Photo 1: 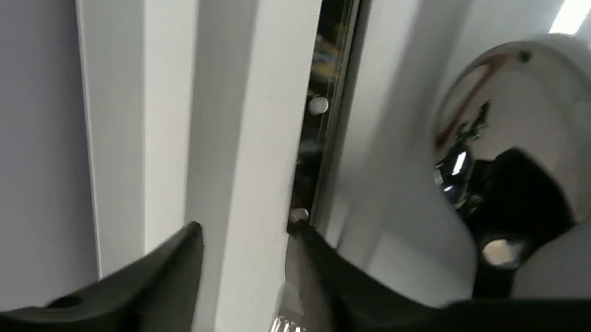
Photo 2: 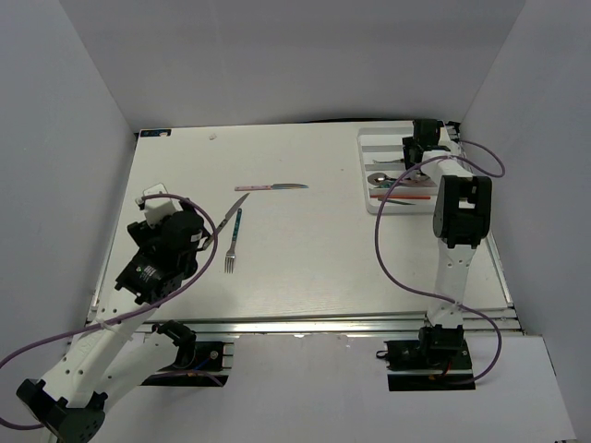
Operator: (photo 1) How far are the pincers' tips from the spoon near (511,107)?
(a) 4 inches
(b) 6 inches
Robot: (a) 4 inches
